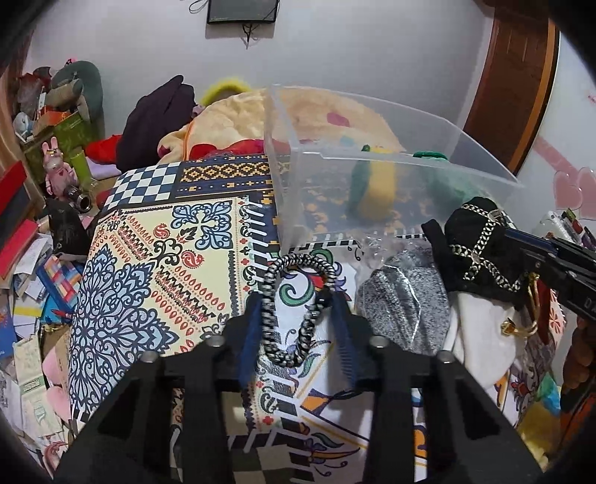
I need to know: is the spot at (246,243) nearer the camera than the spot at (217,289) is?

No

How far back from the lens is the patterned bed near (157,261), in inches? No need to be exact.

5

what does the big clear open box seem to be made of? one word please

plastic

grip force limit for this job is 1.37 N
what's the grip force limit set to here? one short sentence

the grip force limit is 1.37 N.

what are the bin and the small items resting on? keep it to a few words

a colorful patterned cloth

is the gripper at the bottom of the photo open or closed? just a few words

partly open, around a bracelet-like loop

